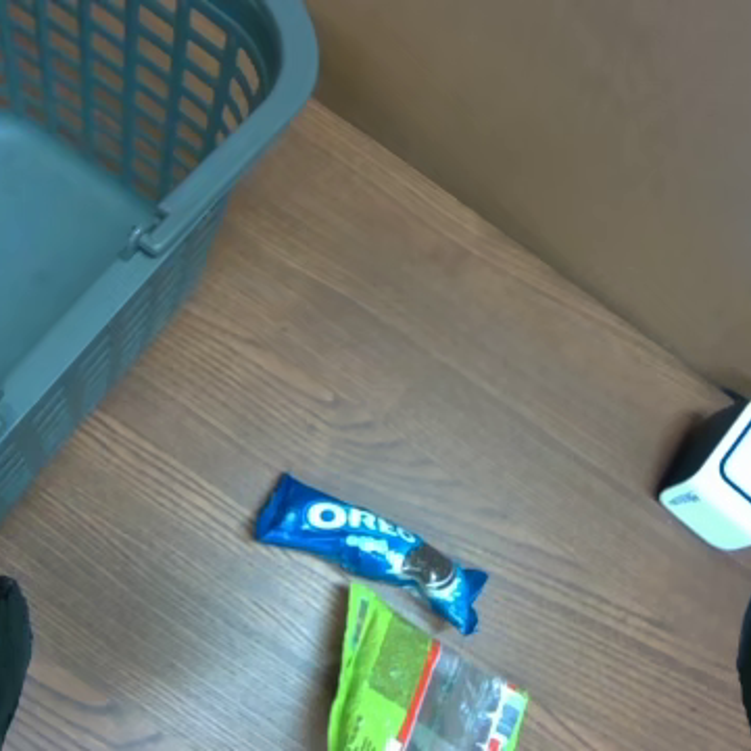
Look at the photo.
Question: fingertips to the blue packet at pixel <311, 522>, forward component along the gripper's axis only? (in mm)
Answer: 344 millimetres.

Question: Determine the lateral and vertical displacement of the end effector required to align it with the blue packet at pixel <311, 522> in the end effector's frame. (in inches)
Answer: Left 2.0 inches; down 9.9 inches.

